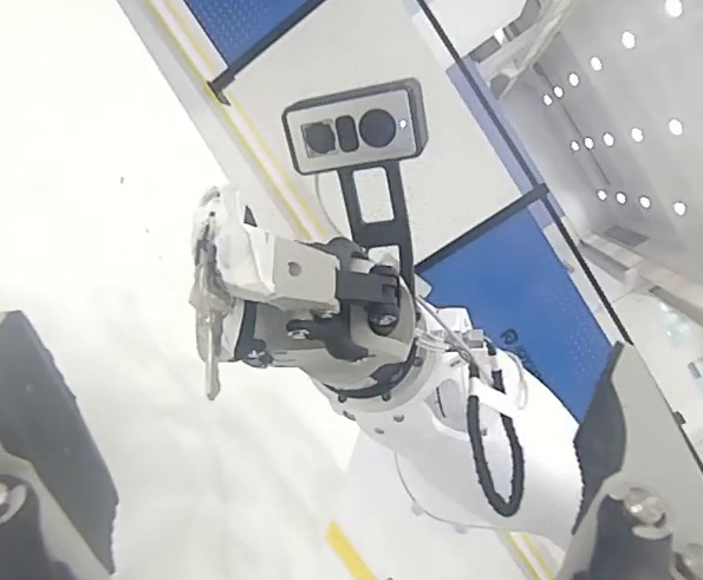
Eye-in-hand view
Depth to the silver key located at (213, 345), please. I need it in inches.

7.6 in

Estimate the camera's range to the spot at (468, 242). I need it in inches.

120.8 in

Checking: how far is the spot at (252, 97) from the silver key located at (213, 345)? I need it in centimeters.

317.7 cm

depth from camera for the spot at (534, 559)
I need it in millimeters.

3347 mm

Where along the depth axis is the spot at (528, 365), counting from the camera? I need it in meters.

3.150 m

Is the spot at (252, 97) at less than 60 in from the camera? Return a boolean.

False

